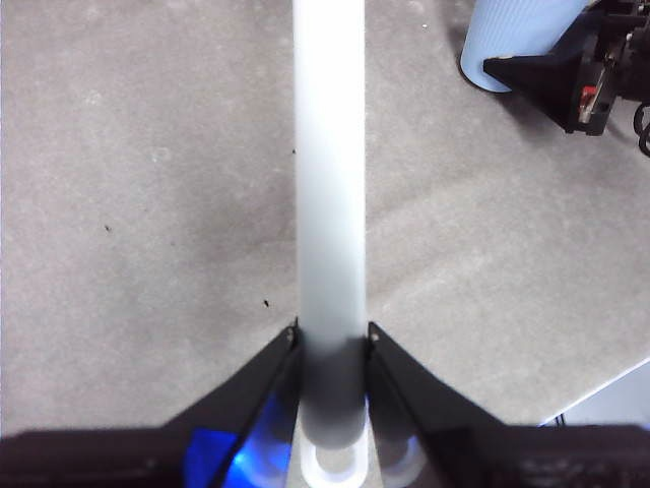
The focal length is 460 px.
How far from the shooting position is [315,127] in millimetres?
110

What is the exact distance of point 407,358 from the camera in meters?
0.107

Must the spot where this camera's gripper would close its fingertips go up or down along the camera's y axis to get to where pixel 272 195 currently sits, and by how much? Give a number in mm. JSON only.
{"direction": "up", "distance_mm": 66}

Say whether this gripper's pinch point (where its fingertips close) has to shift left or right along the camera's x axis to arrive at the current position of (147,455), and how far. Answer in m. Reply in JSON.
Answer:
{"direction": "left", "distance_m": 0.022}

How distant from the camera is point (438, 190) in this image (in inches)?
14.11

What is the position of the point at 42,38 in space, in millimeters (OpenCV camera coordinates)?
(-235, -167, 373)

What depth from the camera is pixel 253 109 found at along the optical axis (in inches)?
14.49

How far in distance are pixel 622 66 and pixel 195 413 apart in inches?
12.95

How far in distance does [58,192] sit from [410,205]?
0.256 metres

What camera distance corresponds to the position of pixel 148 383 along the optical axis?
0.293m

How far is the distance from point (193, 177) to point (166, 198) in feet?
0.083

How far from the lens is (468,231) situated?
0.349 metres

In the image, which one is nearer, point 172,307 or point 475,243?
point 172,307

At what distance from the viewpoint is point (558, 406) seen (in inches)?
12.24

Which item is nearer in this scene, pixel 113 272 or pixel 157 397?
pixel 157 397

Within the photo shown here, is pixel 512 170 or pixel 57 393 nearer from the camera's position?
pixel 57 393

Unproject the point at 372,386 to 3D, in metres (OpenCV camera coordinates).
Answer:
(0.010, 0.035, 0.114)

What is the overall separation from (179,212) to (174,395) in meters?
0.126

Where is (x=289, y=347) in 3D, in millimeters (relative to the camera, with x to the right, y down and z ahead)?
(-10, 25, 113)

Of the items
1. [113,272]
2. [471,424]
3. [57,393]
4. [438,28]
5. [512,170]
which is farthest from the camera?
[438,28]

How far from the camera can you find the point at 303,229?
114 mm

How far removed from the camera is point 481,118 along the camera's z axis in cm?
38.5

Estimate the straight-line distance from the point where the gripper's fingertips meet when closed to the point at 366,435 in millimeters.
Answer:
23

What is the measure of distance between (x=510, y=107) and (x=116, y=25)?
33.6 centimetres

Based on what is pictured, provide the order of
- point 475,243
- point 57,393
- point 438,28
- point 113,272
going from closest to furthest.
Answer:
1. point 57,393
2. point 113,272
3. point 475,243
4. point 438,28

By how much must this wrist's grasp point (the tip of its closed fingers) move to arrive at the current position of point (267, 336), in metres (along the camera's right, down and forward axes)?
(-0.045, 0.032, 0.186)

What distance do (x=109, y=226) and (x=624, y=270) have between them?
1.242ft
